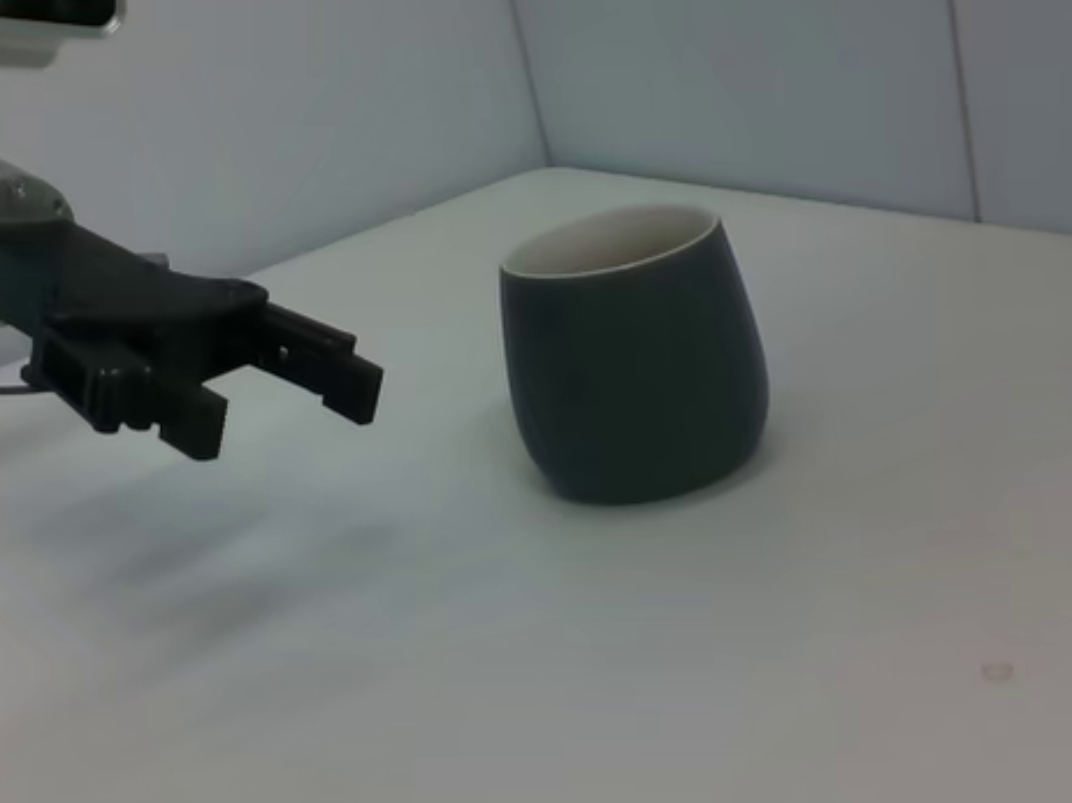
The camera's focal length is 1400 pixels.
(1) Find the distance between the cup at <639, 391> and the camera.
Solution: The depth is 48.1 centimeters.
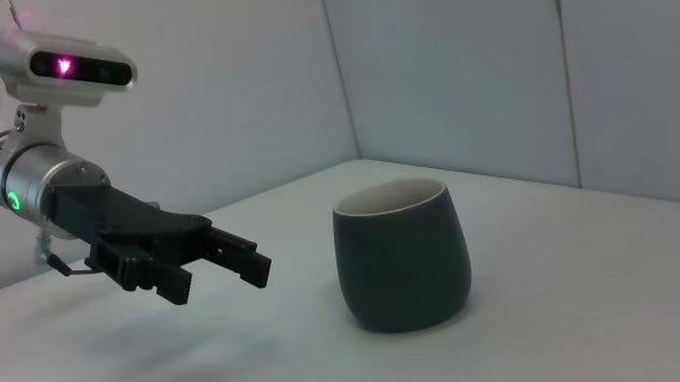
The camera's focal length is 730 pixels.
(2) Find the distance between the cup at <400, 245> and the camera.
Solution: The depth is 47.7 centimeters.
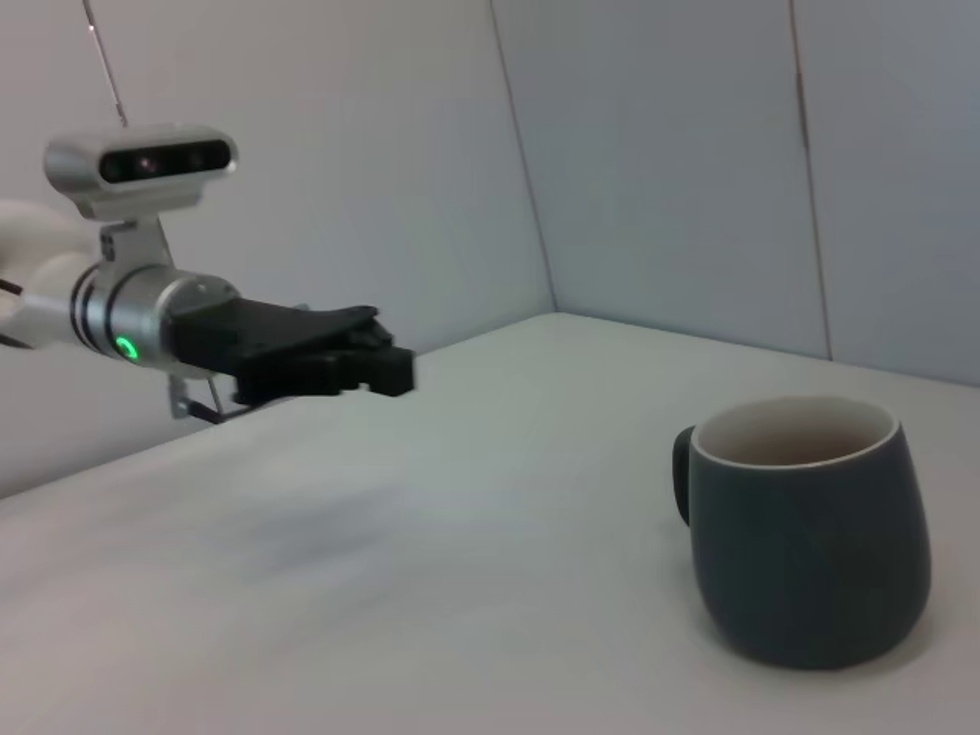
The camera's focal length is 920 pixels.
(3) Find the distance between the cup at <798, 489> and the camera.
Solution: The depth is 34.4 centimeters.
